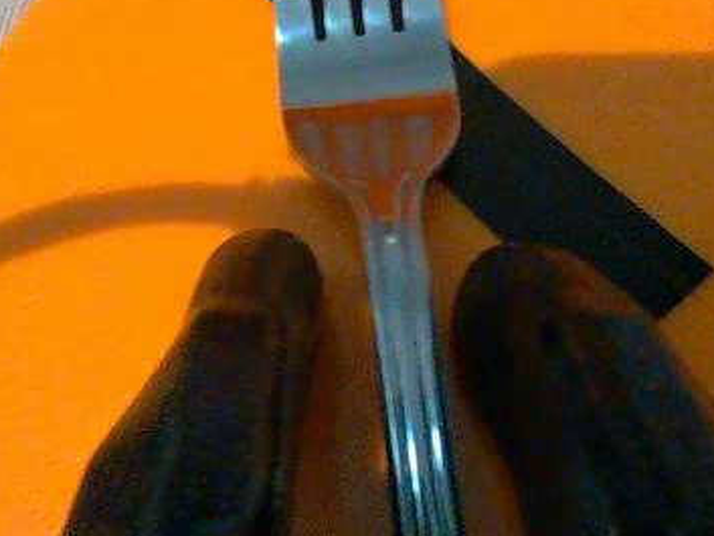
The metal fork at (365, 130) sits 11 cm from the camera.
Seen from the camera, the spot at pixel (79, 312) lies at a depth of 10 cm.
Depth-wise, of the spot at pixel (199, 11) and the spot at pixel (599, 395), the nearer is the spot at pixel (599, 395).
The spot at pixel (187, 261) appears at a camera distance of 10 cm.
From the lens, the spot at pixel (259, 104) is about 11 cm away.
Relative to the camera, the spot at pixel (207, 69) sits at a depth of 11 cm.
The camera depth at the spot at pixel (96, 270) is 10 cm.
